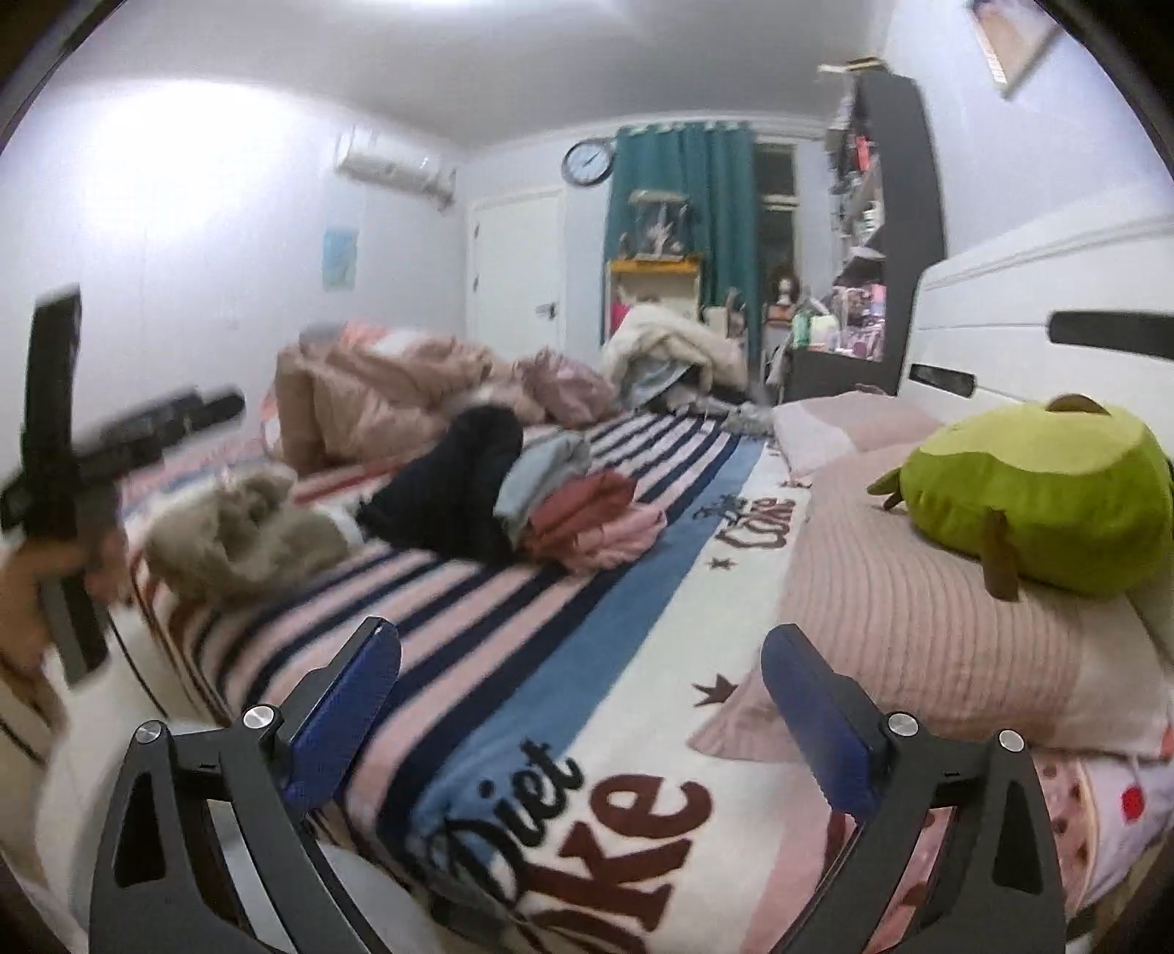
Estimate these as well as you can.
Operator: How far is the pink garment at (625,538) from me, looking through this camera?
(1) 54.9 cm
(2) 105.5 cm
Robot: (1)
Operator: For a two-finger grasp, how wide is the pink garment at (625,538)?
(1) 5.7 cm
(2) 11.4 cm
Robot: (1)
